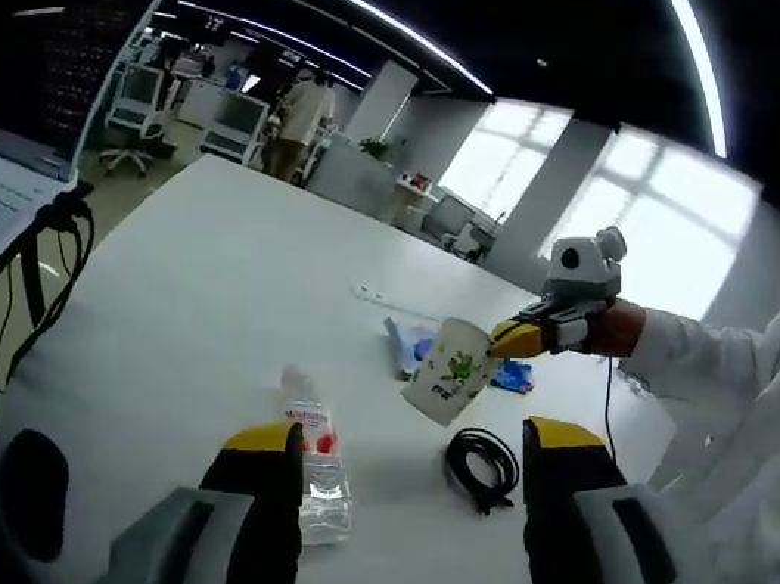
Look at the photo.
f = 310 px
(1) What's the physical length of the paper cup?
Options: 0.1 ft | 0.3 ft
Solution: 0.3 ft
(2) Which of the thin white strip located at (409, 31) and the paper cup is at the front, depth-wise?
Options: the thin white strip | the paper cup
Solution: the paper cup
